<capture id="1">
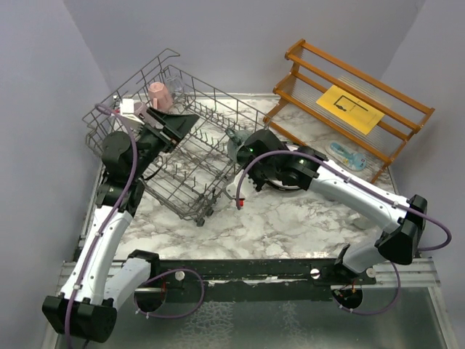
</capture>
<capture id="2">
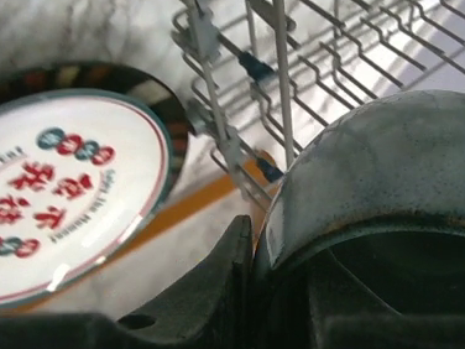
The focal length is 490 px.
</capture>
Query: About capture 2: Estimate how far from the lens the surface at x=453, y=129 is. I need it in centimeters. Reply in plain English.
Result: Around 10.0 cm.
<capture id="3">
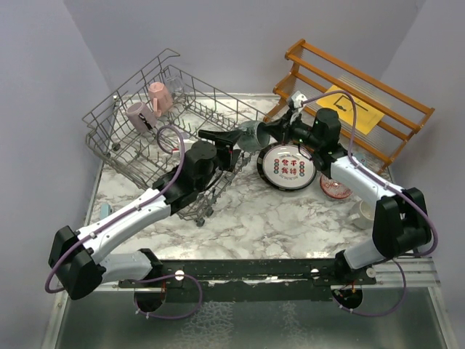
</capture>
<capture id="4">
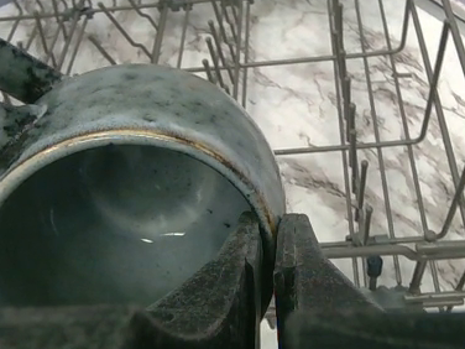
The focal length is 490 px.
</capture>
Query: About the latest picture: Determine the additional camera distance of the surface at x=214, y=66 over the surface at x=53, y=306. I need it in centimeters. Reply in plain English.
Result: 35.5 cm more distance.
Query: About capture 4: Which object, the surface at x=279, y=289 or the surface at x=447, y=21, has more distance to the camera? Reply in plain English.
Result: It's the surface at x=447, y=21.
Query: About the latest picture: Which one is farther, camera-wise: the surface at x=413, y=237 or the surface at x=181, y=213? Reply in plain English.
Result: The surface at x=413, y=237 is farther.
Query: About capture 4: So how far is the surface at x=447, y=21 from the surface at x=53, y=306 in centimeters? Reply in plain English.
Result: About 26.3 cm.
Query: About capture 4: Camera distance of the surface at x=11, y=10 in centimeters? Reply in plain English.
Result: Looks like 65.7 cm.
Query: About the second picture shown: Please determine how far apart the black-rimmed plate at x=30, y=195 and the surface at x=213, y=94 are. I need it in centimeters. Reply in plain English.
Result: ~15.3 cm
